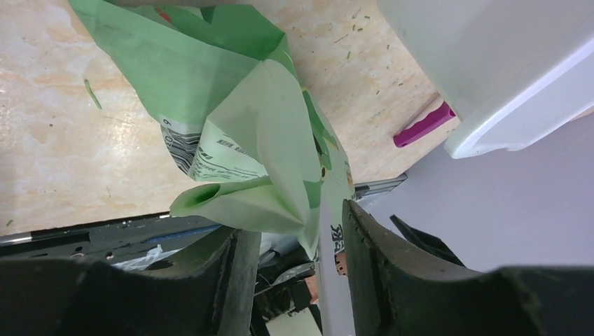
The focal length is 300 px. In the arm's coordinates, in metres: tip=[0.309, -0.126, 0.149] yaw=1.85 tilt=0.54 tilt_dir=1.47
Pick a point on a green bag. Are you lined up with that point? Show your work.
Green bag: at (203, 59)
Spot straight below the gripper: (204, 41)
Error right in the picture ~ -0.010 m
Error up in the picture ~ 0.020 m (as if seen from straight overhead; perspective puts the point's pixel below the landing spot)
Picture right, in the arm's axes = (cos(yaw), sin(yaw)) = (cos(1.85), sin(1.85)) = (-0.276, 0.961)
Picture up, in the arm's axes = (-sin(yaw), cos(yaw)) = (-0.961, -0.276)
Move = error right * picture right + error up * picture up = -0.010 * (-0.276, 0.961) + 0.020 * (-0.961, -0.276) = (-0.016, -0.015) m
New position = tip + move = (0.309, -0.126) + (-0.016, -0.015) = (0.293, -0.141) m
Distance to move = sqrt((-0.016)**2 + (-0.015)**2) = 0.022 m
Lined up (within 0.02 m)? 0.022 >= 0.02, so no
